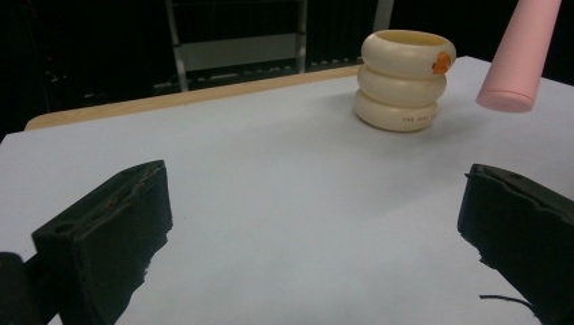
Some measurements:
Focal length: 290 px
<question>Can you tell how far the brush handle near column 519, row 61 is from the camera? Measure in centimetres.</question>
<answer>18.5 centimeters</answer>
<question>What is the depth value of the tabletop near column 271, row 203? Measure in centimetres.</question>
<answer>24.9 centimeters</answer>
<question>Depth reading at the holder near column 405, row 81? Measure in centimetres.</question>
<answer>31.8 centimeters</answer>
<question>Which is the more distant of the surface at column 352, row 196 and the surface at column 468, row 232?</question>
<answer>the surface at column 352, row 196</answer>
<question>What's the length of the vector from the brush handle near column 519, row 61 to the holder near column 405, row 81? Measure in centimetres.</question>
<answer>13.6 centimeters</answer>
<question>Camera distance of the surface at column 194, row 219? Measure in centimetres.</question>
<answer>23.2 centimeters</answer>
